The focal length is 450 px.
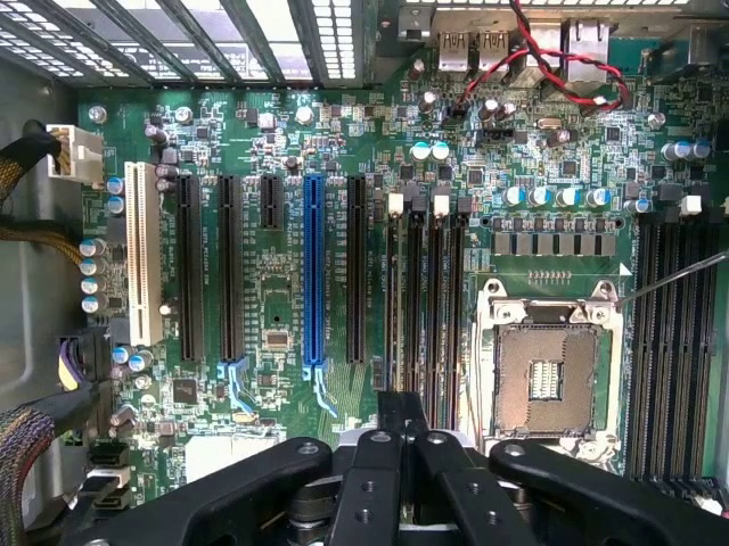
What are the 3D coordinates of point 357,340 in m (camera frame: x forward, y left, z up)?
(0.222, 0.003, -0.031)

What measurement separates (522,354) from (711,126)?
0.146 metres

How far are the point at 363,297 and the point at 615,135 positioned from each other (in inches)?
5.78

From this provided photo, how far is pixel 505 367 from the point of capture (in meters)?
0.226

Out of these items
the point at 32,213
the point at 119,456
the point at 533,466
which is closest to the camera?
the point at 533,466

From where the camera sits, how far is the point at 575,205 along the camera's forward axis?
22.1 cm

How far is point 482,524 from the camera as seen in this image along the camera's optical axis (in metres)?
0.073

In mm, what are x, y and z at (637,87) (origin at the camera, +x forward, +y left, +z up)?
(217, -134, 94)

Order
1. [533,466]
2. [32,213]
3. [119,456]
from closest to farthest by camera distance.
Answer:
[533,466] < [32,213] < [119,456]

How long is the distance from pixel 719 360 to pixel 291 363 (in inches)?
8.60

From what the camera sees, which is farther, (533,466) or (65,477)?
(65,477)

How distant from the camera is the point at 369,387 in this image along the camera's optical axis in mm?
229

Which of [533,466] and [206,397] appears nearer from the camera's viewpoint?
[533,466]

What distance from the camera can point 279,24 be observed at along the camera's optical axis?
0.511 feet

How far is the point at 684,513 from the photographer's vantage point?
0.079 meters

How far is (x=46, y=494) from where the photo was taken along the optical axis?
218 millimetres

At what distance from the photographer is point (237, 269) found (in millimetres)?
221

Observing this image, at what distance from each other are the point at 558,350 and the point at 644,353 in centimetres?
4.3

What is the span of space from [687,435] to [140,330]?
27.9 centimetres

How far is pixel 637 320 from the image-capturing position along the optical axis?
0.225 meters

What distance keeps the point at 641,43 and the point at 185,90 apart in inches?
8.51

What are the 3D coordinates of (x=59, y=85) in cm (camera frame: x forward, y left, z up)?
(21.1, 14.5, 9.2)

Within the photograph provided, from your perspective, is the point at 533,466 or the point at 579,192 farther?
the point at 579,192
